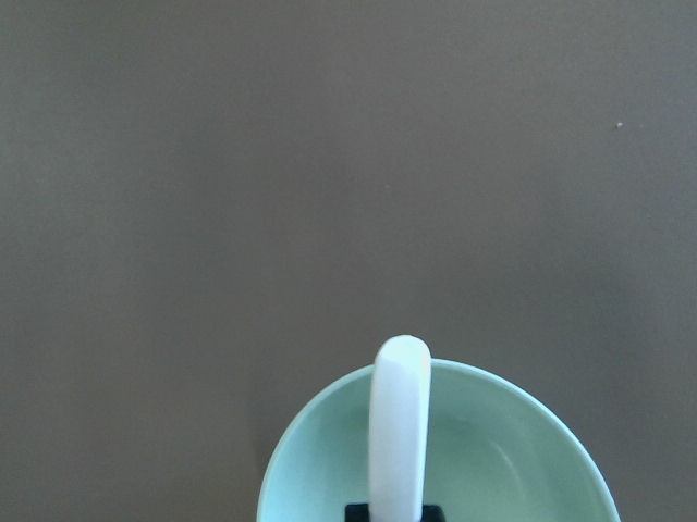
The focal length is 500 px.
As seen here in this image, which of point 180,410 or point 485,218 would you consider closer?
point 485,218

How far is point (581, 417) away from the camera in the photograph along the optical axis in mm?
223

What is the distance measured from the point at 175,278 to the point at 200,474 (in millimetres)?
109

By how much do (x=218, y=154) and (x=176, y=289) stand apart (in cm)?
8.2

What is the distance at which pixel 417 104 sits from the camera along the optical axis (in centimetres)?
26.5

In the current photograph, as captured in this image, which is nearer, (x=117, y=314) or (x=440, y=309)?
(x=440, y=309)

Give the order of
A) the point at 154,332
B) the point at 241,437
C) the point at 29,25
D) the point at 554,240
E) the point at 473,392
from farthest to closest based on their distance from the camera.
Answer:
the point at 29,25 → the point at 154,332 → the point at 241,437 → the point at 554,240 → the point at 473,392

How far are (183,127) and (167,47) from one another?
58 millimetres

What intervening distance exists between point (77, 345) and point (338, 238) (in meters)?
0.175

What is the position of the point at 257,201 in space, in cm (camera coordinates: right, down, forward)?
(-5.2, -3.3, 28.4)

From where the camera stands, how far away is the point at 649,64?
236 mm

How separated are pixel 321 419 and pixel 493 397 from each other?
7.3 cm

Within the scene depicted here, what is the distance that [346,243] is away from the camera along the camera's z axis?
26.5cm

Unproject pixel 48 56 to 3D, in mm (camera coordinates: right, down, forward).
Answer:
(-209, -141, 348)

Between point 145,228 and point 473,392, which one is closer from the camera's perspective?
point 473,392

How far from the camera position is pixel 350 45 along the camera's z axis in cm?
28.2

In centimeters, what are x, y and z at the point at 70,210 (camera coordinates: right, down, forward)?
(-17.9, -3.1, 32.3)

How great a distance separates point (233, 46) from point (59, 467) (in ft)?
0.893

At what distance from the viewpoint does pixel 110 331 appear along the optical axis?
300 mm

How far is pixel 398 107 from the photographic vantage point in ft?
0.881

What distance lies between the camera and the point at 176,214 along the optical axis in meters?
0.299

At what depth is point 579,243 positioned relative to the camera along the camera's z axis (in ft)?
0.767

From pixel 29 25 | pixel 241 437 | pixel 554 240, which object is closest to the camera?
pixel 554 240
